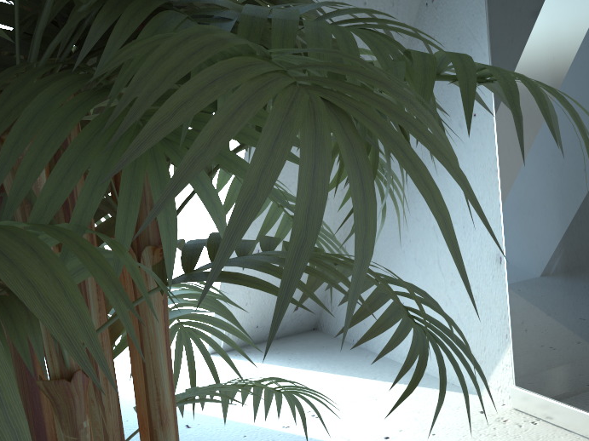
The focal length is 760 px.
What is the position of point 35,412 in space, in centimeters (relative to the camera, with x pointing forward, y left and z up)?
(56, 20, -14)

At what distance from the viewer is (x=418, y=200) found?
216 cm

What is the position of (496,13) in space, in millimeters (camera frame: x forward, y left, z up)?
(1783, -465, 480)

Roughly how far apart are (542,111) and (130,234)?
0.67 ft

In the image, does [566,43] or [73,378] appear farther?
[566,43]

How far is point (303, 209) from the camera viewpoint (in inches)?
8.1

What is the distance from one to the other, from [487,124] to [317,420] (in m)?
0.86

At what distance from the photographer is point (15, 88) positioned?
1.33 ft

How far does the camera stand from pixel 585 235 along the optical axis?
1.66 meters

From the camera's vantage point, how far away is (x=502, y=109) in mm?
1814

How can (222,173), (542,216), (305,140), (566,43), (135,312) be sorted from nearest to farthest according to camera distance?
(305,140) → (135,312) → (222,173) → (566,43) → (542,216)

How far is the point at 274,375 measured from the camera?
236 centimetres

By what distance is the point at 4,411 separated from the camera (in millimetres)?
214

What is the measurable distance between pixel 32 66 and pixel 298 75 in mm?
162

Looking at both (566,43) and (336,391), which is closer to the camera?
(566,43)

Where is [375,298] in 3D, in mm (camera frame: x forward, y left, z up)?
(717, -76, -73)

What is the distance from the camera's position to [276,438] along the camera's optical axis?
6.17 ft

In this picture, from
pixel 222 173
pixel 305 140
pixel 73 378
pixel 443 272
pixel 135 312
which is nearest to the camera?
pixel 305 140

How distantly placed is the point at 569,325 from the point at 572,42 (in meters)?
0.62

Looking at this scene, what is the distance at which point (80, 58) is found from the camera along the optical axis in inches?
15.7

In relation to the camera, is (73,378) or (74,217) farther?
(73,378)

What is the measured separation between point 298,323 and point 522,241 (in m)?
1.12

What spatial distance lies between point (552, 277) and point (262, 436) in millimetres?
794
